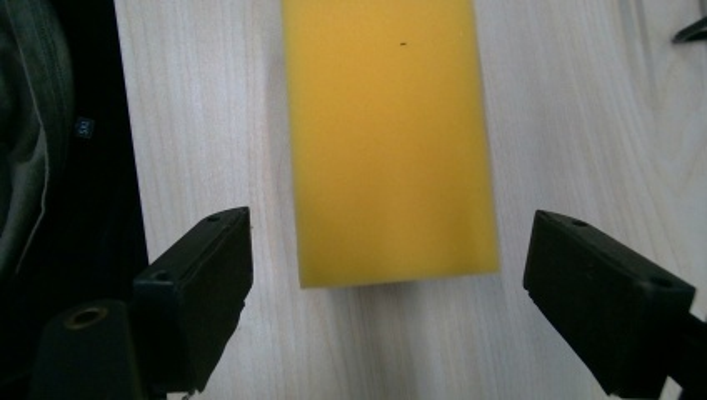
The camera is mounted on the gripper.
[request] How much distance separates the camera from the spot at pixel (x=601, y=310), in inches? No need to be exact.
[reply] 3 inches from the camera.
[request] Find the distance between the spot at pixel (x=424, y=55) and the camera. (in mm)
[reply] 128 millimeters.
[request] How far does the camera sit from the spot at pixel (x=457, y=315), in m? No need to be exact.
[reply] 0.16 meters.
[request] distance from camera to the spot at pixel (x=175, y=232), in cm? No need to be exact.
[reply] It's roughly 16 centimeters from the lens.
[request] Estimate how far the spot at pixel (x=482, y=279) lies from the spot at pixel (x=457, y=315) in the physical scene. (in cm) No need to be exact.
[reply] Estimated: 2 centimeters.
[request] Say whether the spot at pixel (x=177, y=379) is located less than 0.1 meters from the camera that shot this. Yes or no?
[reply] Yes
